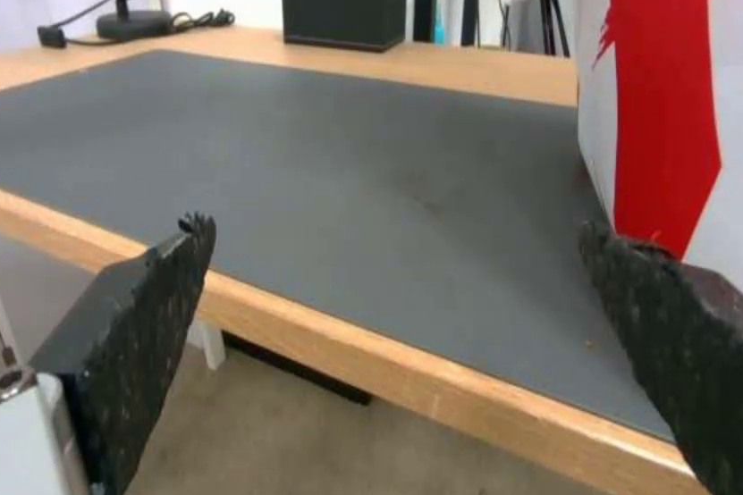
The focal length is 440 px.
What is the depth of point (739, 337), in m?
0.077
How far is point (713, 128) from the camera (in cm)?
16.9
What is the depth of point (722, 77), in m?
0.163
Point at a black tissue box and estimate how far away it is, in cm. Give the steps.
Location: (350, 10)
Opposite edges: (283, 9), (405, 11)
Span in the image = √((405 - 283)² + (11 - 9)²) = 122 px
Actual span ≈ 22.5 cm
Depth = focal length × actual span / span in the image = 440 × 22.5 / 122 = 81.1 cm
